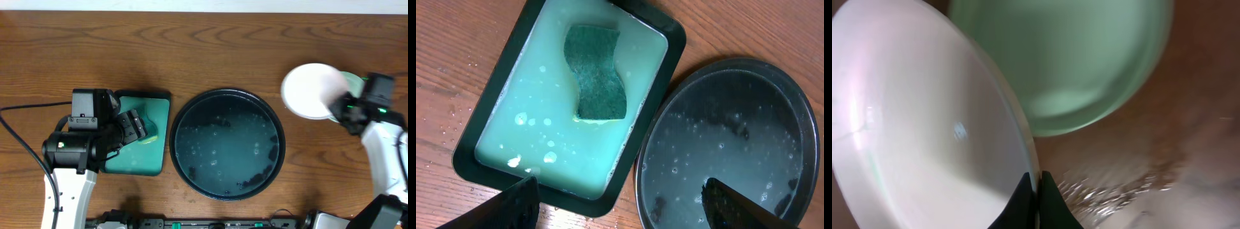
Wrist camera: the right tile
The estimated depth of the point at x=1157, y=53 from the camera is 7 in.
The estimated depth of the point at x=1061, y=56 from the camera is 8 in.
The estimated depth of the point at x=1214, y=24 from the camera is 6 in.
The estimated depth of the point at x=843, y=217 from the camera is 12 in.
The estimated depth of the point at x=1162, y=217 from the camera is 7 in.
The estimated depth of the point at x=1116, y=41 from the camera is 7 in.
